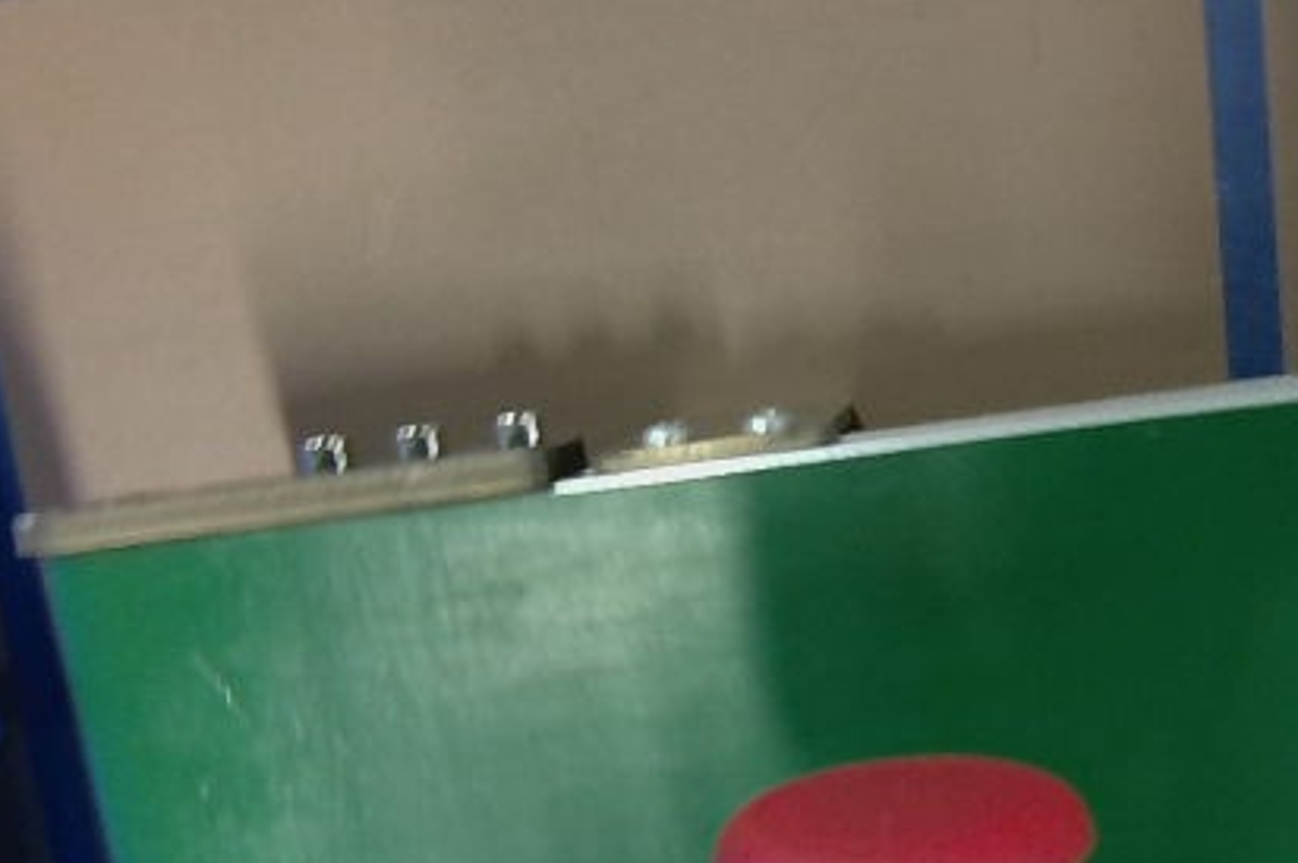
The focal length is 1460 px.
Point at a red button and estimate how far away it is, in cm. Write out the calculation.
Location: (918, 851)
Opposite edges: (716, 855), (1085, 855)
Apparent size = 1085 − 716 = 369 px
Physical size ≈ 3.9 cm
Depth = focal length × physical size / apparent size = 1460 × 3.9 / 369 = 15.4 cm
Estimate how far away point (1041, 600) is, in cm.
20.6
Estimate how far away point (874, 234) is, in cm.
26.5
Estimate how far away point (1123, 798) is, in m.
0.211
